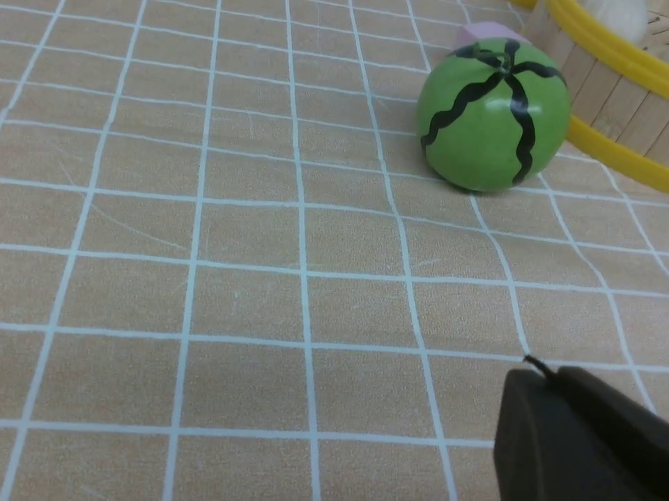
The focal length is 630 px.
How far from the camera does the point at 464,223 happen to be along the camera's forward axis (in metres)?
0.323

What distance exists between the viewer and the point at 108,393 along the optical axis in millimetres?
214

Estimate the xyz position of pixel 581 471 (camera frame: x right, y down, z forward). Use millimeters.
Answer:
(33, 30, 87)

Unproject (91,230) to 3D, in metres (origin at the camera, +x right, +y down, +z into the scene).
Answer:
(-0.103, -0.008, 0.263)

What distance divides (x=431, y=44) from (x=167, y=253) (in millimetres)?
283

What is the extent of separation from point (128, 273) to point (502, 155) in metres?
0.179

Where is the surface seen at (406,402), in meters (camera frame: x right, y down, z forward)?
(0.027, 0.058, 0.240)

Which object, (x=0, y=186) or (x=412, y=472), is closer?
(x=412, y=472)

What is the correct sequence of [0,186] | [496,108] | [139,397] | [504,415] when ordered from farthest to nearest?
[496,108], [0,186], [139,397], [504,415]

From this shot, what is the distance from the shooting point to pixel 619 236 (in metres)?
0.345

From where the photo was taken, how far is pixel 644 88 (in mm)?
362

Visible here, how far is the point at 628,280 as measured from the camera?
0.315 m

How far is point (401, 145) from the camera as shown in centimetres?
35.9

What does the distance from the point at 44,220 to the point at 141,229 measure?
3.9 centimetres

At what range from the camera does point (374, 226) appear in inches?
11.91

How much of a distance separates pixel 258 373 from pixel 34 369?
3.07 inches

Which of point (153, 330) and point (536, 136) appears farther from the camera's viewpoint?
point (536, 136)

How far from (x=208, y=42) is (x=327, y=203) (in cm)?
15.8

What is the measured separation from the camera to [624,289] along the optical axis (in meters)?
0.309

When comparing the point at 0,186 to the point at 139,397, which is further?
the point at 0,186

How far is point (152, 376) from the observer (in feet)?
0.730

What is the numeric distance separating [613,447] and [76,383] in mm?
178

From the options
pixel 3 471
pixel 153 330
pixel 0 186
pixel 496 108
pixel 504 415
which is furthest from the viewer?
pixel 496 108
